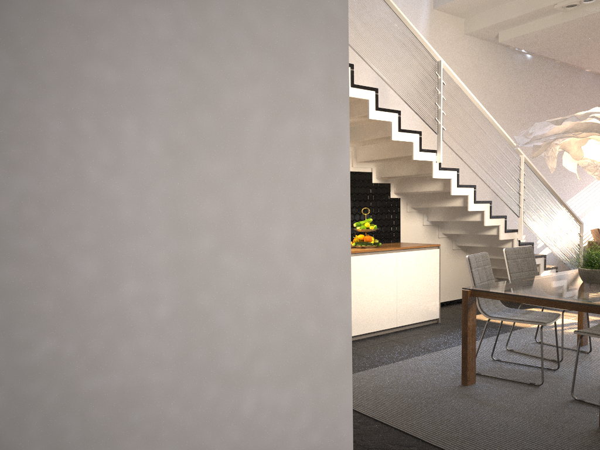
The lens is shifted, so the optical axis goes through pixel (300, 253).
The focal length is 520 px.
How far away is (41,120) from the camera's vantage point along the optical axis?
0.89 feet

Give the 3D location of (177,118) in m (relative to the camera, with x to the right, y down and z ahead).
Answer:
(-0.07, -0.08, 0.31)

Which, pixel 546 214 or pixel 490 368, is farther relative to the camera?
pixel 546 214

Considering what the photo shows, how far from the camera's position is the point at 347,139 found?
0.39m

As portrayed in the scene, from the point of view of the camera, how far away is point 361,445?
2841mm

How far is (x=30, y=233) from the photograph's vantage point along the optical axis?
0.27 metres

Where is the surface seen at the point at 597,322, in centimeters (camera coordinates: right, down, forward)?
(328, 76, 571)

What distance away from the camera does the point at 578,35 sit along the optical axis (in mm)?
6522

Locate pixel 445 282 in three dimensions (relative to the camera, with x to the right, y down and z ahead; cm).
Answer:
(192, 38, 683)

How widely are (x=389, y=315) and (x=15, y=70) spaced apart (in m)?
5.27

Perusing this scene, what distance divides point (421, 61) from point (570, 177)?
4.98 m

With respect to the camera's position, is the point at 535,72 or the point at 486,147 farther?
the point at 535,72

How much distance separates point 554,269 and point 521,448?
15.0ft

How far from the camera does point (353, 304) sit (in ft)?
16.6

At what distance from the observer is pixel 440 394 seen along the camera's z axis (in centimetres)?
358

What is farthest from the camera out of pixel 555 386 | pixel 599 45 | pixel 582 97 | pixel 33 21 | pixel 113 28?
pixel 582 97

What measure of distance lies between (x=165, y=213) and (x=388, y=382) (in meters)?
3.73

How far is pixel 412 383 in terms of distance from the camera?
3.81 m

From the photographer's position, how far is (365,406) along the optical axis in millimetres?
3382

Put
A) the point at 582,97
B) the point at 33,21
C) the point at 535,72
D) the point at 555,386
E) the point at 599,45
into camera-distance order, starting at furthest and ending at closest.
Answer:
the point at 582,97, the point at 535,72, the point at 599,45, the point at 555,386, the point at 33,21

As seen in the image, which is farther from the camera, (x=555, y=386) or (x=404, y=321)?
(x=404, y=321)

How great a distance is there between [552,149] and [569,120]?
402mm

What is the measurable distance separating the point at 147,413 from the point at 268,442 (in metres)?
0.09
